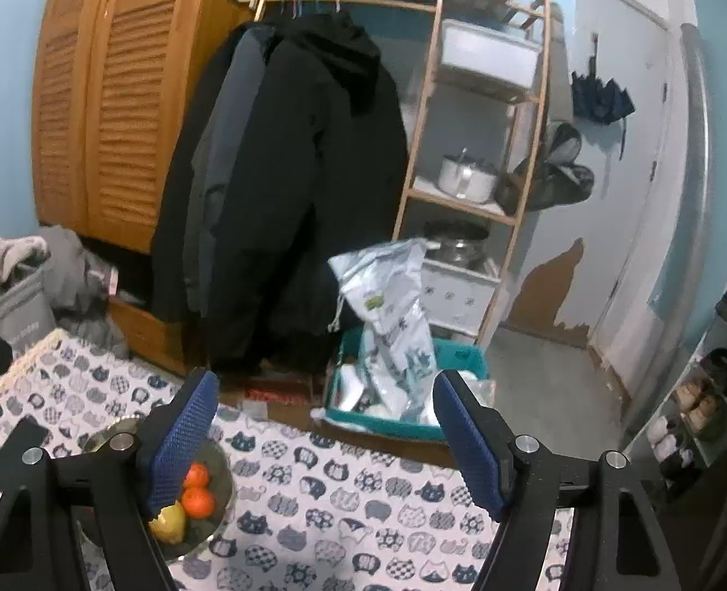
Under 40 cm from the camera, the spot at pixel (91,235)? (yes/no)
no
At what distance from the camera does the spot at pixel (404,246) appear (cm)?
66.4 cm
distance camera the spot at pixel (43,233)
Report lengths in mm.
636 mm
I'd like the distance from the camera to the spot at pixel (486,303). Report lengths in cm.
81.1 cm
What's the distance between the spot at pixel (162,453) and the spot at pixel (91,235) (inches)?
42.1 in
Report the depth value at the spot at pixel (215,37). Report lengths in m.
0.558 m
